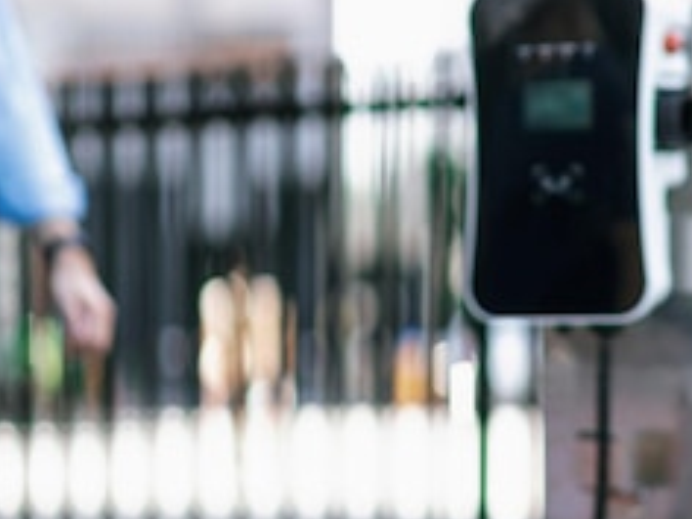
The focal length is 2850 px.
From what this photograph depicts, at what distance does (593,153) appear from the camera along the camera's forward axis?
436 centimetres

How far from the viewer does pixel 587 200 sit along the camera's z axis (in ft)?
14.3

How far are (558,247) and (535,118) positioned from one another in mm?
204

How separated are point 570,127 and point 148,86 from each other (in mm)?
3271

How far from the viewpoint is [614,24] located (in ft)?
14.2

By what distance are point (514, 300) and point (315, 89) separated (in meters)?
3.03

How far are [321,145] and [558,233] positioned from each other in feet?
9.70

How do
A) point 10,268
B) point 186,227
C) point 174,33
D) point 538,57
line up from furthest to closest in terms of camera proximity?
point 174,33, point 10,268, point 186,227, point 538,57

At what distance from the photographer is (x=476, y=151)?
4.45 metres

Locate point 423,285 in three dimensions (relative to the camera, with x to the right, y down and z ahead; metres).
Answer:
(0.21, 0.07, 7.55)

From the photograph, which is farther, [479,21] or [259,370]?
[259,370]

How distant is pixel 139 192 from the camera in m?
7.94

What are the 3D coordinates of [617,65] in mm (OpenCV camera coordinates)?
(413, -295, 4328)

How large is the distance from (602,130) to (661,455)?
523mm

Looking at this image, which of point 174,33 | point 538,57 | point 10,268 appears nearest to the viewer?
point 538,57

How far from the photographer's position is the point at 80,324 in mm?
5004

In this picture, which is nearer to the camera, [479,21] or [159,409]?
[479,21]

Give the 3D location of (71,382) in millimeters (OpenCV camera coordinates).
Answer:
(-828, 373, 8654)

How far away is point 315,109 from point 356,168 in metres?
0.18

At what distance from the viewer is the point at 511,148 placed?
14.5 ft

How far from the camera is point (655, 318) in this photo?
14.7ft

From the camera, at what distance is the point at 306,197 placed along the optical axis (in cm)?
760

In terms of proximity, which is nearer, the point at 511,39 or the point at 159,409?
the point at 511,39
